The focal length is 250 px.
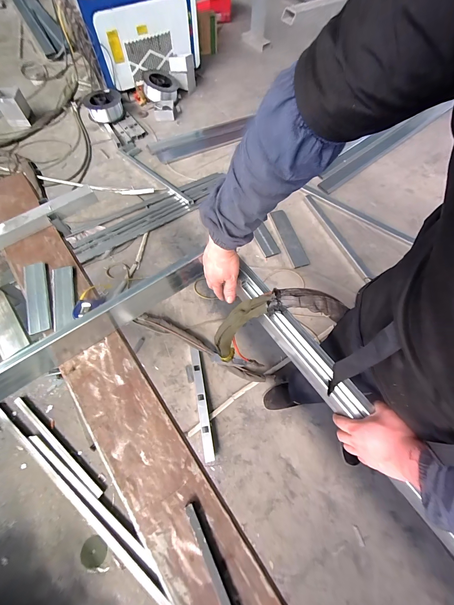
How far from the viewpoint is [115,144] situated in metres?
1.878

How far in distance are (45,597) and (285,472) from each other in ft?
3.230

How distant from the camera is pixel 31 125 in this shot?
1.973 metres

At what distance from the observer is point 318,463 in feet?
3.507

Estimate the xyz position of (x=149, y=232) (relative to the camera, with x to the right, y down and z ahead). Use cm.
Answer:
(-46.3, -41.9, 149.6)

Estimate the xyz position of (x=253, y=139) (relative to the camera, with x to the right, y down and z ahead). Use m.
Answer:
(0.034, -0.215, 0.329)

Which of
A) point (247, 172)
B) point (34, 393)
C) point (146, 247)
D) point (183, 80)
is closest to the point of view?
point (247, 172)

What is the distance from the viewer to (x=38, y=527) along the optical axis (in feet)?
3.065

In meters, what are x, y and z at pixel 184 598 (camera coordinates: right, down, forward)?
(-0.071, 0.499, 0.422)

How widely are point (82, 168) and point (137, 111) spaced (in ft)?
2.213

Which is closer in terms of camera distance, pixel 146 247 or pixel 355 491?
pixel 355 491

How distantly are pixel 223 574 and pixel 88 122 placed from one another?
2.615 metres

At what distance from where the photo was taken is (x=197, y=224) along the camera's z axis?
5.216ft

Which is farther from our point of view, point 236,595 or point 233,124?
point 233,124

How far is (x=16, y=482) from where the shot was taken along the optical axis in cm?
102.2

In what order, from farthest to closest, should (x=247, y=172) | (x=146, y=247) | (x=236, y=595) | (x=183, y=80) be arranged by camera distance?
(x=183, y=80) > (x=146, y=247) > (x=236, y=595) > (x=247, y=172)

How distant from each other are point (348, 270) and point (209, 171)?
1151mm

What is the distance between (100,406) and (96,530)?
814mm

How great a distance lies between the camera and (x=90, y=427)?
0.517m

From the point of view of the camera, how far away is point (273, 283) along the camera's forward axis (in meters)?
1.459

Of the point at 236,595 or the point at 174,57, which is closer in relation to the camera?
the point at 236,595

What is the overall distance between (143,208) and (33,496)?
4.954ft

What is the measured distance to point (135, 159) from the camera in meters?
1.785
